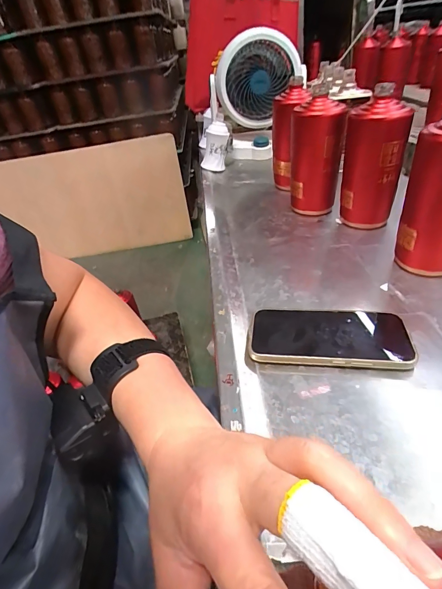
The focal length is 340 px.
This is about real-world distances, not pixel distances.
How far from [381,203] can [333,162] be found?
3.87 inches

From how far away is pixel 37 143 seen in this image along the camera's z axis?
167.2cm

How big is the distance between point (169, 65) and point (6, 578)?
1.875 m

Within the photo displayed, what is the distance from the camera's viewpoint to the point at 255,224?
0.592 meters

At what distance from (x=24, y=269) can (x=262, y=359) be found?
22.5cm

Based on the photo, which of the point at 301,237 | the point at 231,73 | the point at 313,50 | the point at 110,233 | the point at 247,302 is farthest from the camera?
the point at 110,233

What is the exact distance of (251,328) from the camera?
0.381m

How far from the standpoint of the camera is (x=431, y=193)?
1.273ft

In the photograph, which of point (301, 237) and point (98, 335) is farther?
point (301, 237)

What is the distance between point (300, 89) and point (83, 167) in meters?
1.445

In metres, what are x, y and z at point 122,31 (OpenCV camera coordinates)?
(-0.395, -1.061, 1.377)

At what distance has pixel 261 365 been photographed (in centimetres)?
34.3

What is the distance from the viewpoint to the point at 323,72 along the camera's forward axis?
908 mm

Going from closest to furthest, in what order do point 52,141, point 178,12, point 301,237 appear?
point 301,237 < point 52,141 < point 178,12

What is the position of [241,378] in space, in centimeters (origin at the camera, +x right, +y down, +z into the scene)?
(1.9, 8.0, 32.3)

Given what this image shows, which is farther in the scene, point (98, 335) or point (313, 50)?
point (313, 50)

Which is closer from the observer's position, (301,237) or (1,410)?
(1,410)

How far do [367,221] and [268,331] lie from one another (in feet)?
0.990

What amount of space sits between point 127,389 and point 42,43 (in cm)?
172.2

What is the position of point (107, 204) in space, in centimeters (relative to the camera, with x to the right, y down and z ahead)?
(-61.2, -48.5, 183.6)

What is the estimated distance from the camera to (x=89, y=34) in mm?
1385

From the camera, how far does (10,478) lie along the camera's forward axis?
18.6cm

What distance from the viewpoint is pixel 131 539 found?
0.909ft
